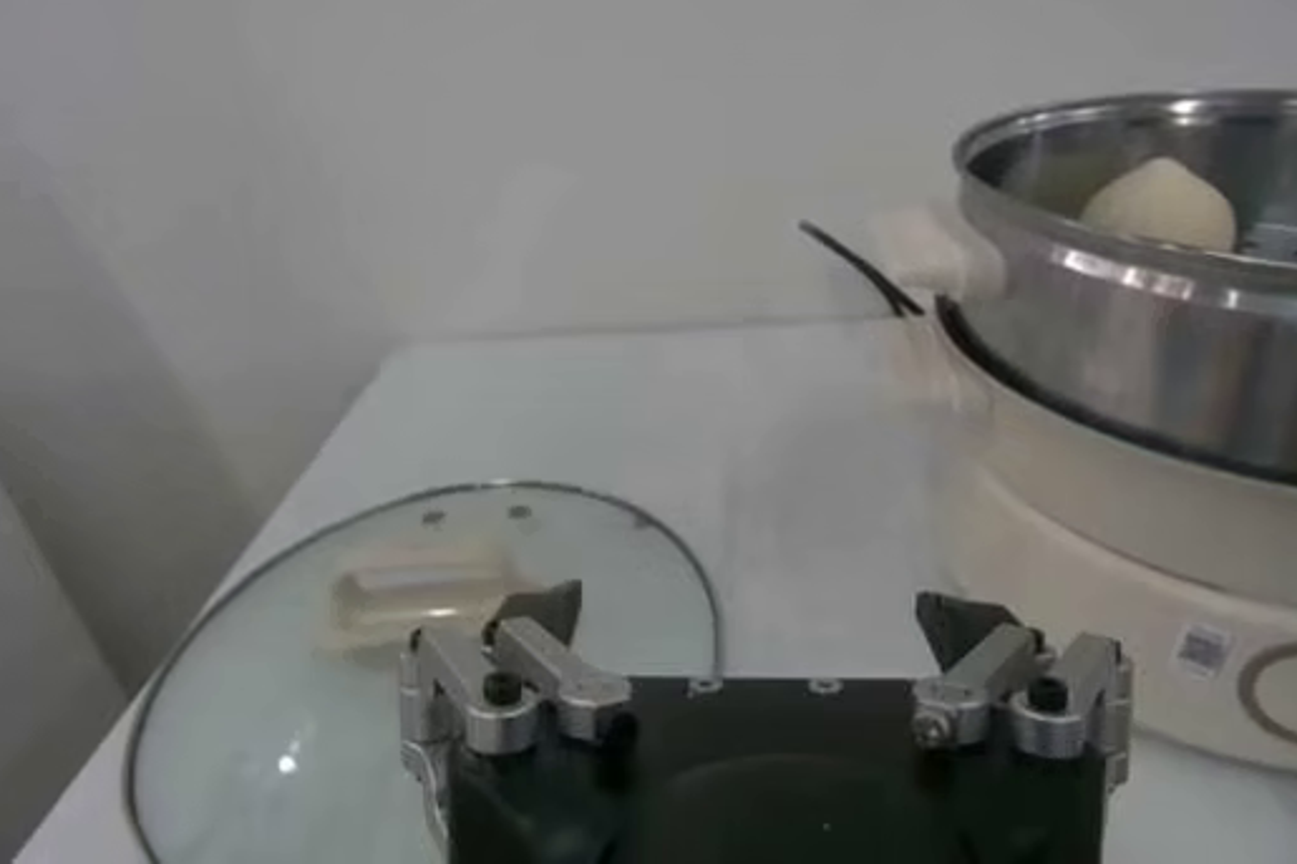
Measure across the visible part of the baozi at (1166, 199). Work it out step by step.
Actual size ≈ 6.4 cm
Opposite edges: (1098, 189), (1232, 210)
Apparent size = sqrt((1232 - 1098)^2 + (210 - 189)^2) = 136 px
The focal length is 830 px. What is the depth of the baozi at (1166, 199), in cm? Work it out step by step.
Distance = focal length * actual size / apparent size = 830 * 6.4 / 136 = 39.1 cm
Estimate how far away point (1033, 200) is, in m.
0.436
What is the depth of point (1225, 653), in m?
0.297
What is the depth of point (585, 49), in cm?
62.8
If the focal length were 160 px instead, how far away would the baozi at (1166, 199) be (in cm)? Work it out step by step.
Distance = focal length * actual size / apparent size = 160 * 6.4 / 136 = 7.5 cm
